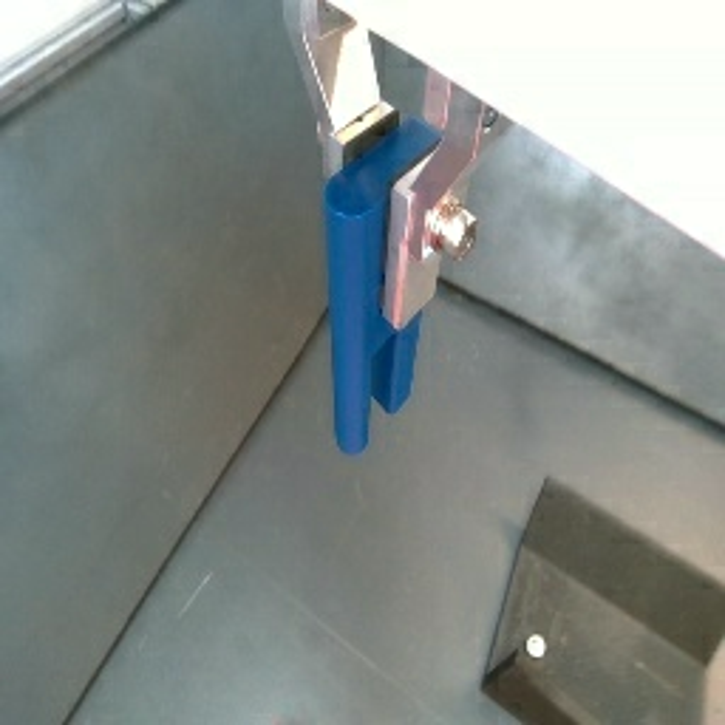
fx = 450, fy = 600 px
**i need the depth for the surface at (x=457, y=361)
No need to be exact.**
39 cm

**i need the depth for the surface at (x=278, y=406)
No need to be exact.**
37 cm

**i need the depth for the surface at (x=570, y=219)
No need to be exact.**
37 cm

**i need the depth for the surface at (x=494, y=38)
No need to be exact.**
8 cm

